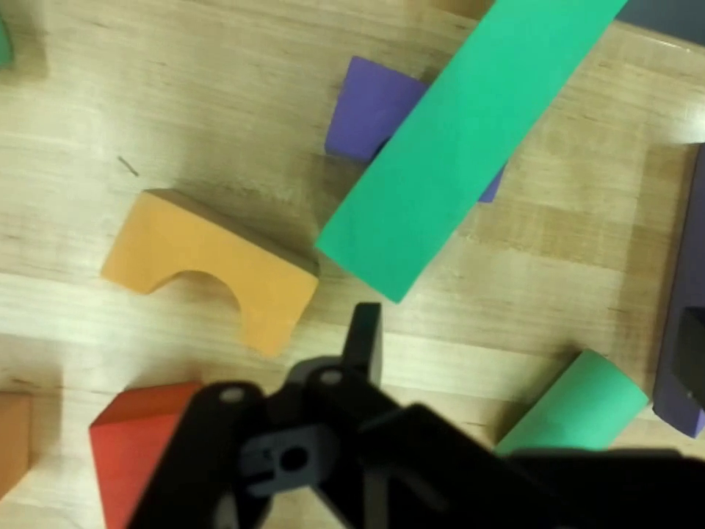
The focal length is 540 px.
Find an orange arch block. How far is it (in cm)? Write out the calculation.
Location: (212, 246)
Edge pixels: (123, 226), (302, 314)
Span in pixels = sqrt((302 - 123)^2 + (314 - 226)^2) = 199 px
Physical span: about 7.4 cm
Depth = focal length * physical span / span in pixels = 540 * 7.4 / 199 = 20.1 cm
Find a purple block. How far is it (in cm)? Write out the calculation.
Location: (373, 110)
Edge pixels: (359, 162), (390, 70)
Span in pixels = sqrt((390 - 359)^2 + (162 - 70)^2) = 97 px
Physical span: about 3.8 cm
Depth = focal length * physical span / span in pixels = 540 * 3.8 / 97 = 21.2 cm
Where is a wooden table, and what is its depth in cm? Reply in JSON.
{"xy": [571, 242], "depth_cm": 28.1}
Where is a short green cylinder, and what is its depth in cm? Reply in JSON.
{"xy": [578, 411], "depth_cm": 25.7}
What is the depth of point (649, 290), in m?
0.294
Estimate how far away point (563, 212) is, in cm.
27.8
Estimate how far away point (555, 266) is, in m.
0.282
